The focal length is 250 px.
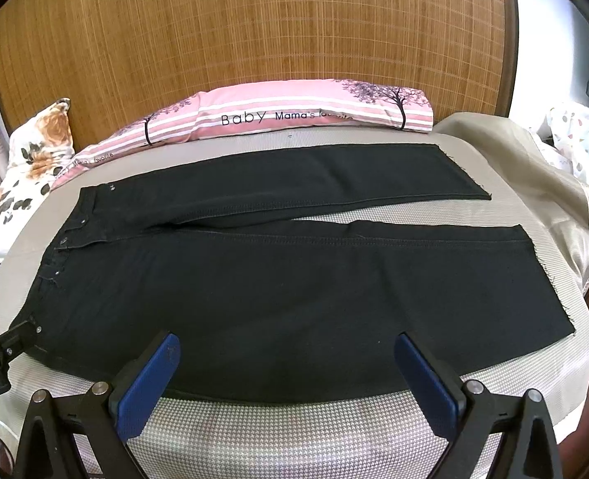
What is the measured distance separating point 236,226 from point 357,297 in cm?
16.4

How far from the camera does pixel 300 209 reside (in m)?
0.320

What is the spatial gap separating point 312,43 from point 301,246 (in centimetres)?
57.2

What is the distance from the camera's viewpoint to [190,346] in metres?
0.197

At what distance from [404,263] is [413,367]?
7.21 inches

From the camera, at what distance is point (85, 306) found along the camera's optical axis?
0.719ft

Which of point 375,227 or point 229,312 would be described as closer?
point 229,312

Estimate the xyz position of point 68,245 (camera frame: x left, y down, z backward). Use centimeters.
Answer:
(36.3, 0.0, -29.0)

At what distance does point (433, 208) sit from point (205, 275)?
314 millimetres

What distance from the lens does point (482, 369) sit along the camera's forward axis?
16.4 centimetres

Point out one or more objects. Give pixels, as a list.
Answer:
- beige blanket [537, 194]

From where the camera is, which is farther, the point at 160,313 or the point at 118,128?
the point at 118,128

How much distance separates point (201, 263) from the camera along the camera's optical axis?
265mm

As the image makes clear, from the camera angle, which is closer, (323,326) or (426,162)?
(323,326)

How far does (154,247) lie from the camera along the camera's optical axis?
281 mm

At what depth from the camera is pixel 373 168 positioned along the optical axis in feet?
1.293

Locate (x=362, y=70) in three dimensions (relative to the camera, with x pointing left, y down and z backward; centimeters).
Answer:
(-18.6, -46.1, -56.3)

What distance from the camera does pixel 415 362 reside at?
85mm
